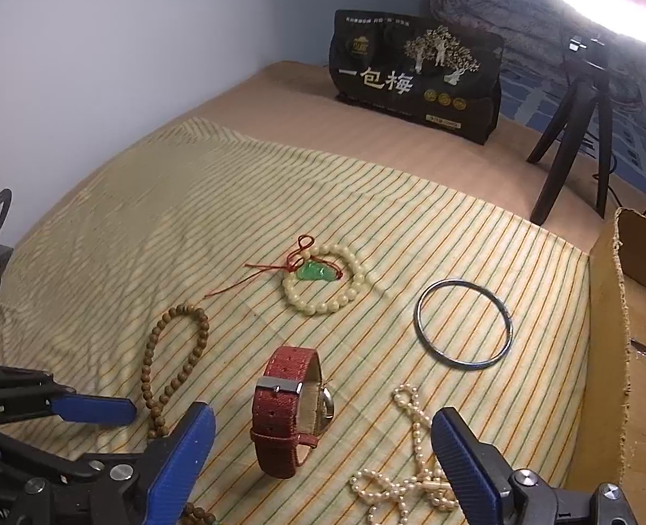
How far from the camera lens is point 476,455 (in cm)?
7.2

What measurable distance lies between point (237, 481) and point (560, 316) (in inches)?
9.67

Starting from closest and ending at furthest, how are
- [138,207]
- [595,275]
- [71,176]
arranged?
[595,275] → [138,207] → [71,176]

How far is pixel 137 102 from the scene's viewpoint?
17.28 inches

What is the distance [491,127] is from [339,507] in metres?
0.443

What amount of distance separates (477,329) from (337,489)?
0.133 m

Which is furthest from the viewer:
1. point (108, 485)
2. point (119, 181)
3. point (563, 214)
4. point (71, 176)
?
point (71, 176)

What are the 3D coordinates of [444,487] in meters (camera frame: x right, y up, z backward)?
(0.065, -0.114, -0.135)

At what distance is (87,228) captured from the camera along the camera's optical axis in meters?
0.321

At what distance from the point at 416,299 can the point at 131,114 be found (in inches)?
20.27

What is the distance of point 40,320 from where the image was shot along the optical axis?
0.785ft

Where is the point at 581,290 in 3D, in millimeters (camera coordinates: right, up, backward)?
(214, -13, -213)

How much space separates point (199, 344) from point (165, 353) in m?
0.028

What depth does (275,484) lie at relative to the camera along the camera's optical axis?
5.75 inches

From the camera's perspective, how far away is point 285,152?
0.355 meters

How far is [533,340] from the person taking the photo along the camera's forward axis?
7.43 inches

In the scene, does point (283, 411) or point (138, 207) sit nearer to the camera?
point (283, 411)

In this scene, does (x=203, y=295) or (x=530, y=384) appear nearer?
(x=530, y=384)

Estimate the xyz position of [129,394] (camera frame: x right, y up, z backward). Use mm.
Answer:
(-135, -86, -187)

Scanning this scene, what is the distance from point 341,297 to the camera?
0.726ft

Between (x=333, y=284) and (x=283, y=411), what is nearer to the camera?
(x=283, y=411)

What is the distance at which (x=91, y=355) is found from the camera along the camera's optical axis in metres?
0.211
